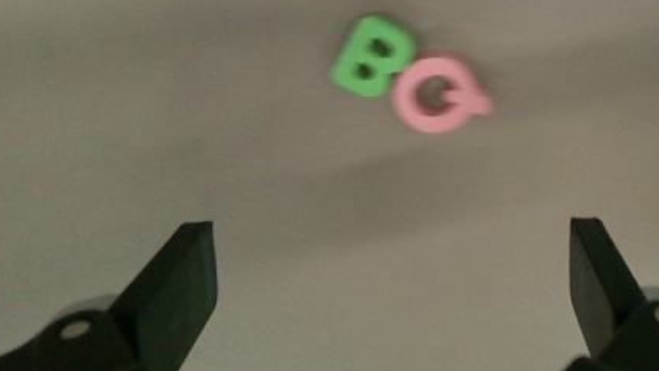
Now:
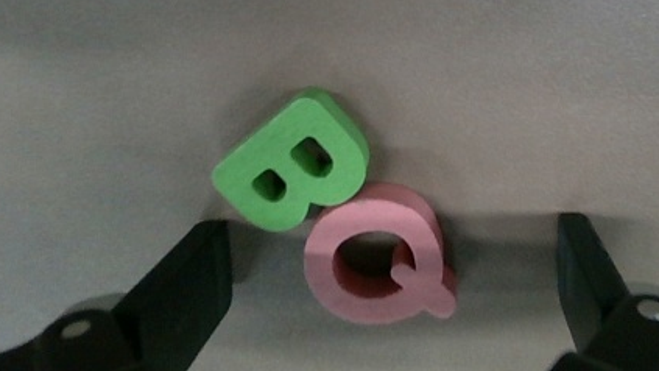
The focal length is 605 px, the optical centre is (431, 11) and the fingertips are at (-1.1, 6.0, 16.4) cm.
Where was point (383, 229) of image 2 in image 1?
[433, 74]
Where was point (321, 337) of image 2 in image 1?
[410, 157]
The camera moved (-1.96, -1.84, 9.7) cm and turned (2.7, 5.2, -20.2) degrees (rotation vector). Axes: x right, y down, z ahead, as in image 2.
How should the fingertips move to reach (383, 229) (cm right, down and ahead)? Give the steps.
In image 1: (433, 74)
Lens distortion: small
Without the rotation = (433, 74) rotated by (-2.7, -5.2, 20.2) degrees = (352, 90)
Parallax in y = 90 - 229 = -139 px
Pixels from centre = 90 - 11 = 79 px
Depth = (focal length · move down - pixels from centre · move ahead) / parallax = (605 · (-1.84) - 79 · 9.7) / (-139) = (-1113.2 - 766.3) / (-139) = -1879.5 / (-139) = 13.5 cm
Right of the camera = (x - centre x) · depth / focal length = (383 - 431) · 13.5 / 605 = -1.1 cm
Down from the camera = (y - centre y) · depth / focal length = (229 - 11) · 13.5 / 605 = 4.9 cm
Offset = (right, down, depth) - fingertips = (-1.1, 4.9, 13.5) - (-1.1, 6.0, 16.4) = (0.0, -1.1, -2.9) cm
If I closed now, would that point be between the fingertips? maybe
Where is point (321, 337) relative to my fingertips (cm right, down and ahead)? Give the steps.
In image 1: (410, 157)
Lens distortion: small
Without the rotation = (410, 157) rotated by (-2.7, -5.2, 20.2) degrees = (300, 162)
Parallax in y = 162 - 337 = -175 px
Pixels from centre = 162 - 11 = 151 px
Depth = (focal length · move down - pixels from centre · move ahead) / parallax = (605 · (-1.84) - 151 · 9.7) / (-175) = (-1113.2 - 1464.7) / (-175) = -2577.9 / (-175) = 14.7 cm
Right of the camera = (x - centre x) · depth / focal length = (321 - 431) · 14.7 / 605 = -2.7 cm
Down from the camera = (y - centre y) · depth / focal length = (337 - 11) · 14.7 / 605 = 7.9 cm
Offset = (right, down, depth) - fingertips = (-2.7, 7.9, 14.7) - (-1.1, 6.0, 16.4) = (-1.6, 1.9, -1.7) cm
If I closed now, would that point be between the fingertips? maybe
